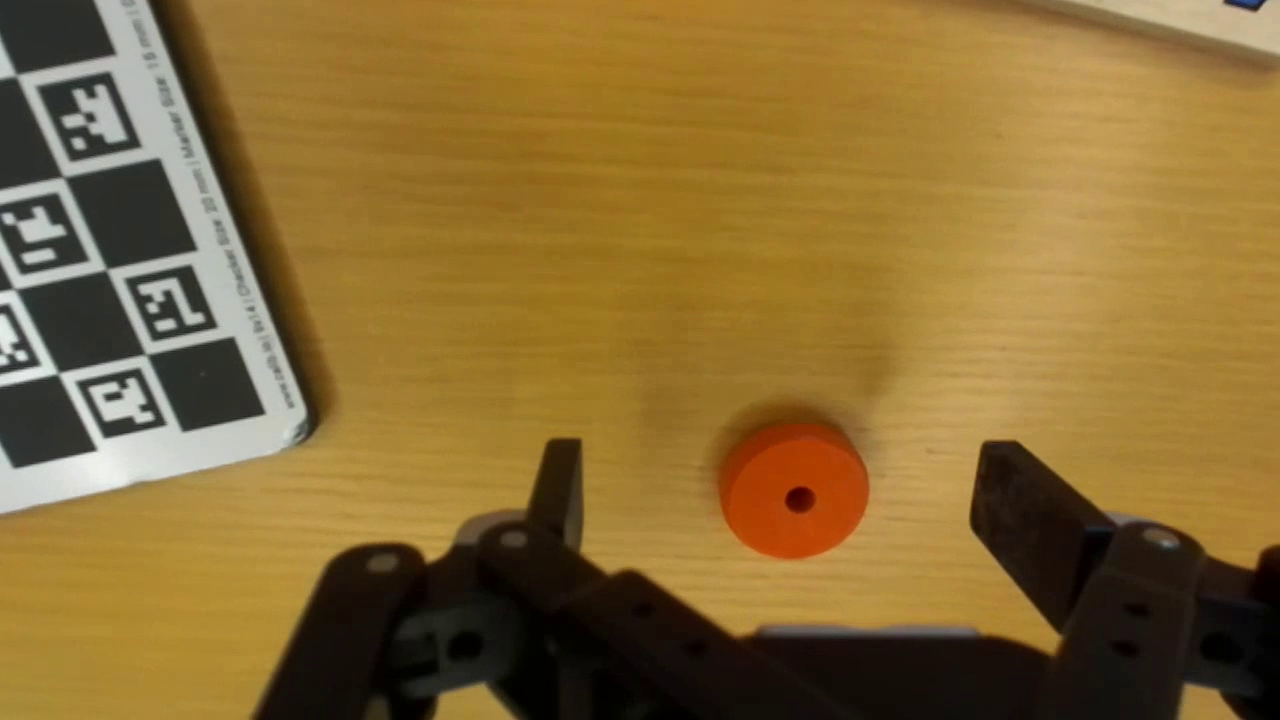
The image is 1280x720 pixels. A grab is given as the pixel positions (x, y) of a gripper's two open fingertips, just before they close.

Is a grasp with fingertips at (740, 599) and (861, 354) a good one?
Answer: Yes

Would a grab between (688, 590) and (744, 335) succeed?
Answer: No

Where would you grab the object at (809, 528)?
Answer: [[685, 522], [899, 442]]

